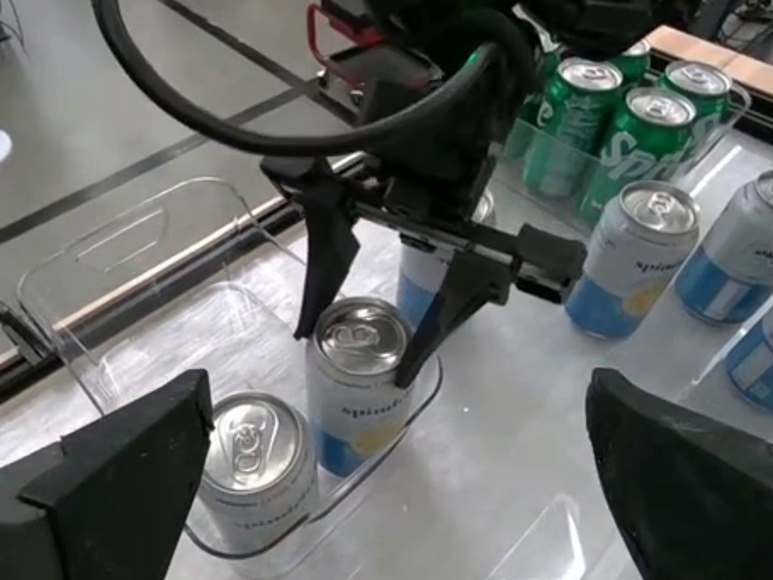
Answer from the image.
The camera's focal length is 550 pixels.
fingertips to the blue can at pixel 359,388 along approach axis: 16 centimeters
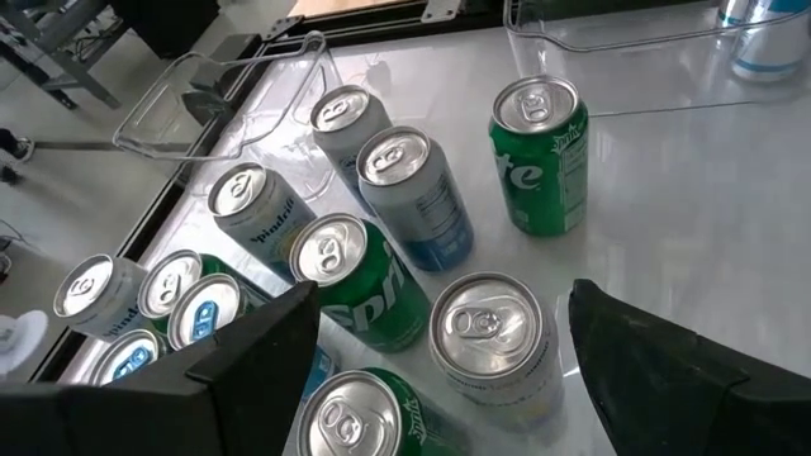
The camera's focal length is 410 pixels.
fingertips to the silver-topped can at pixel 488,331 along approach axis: 7 centimeters
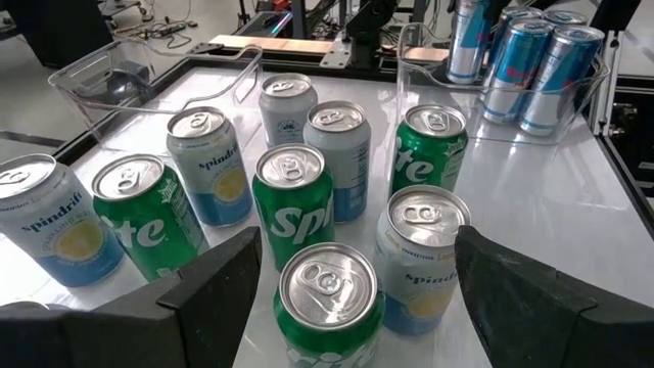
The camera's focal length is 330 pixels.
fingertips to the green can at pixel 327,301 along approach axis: 5 centimeters
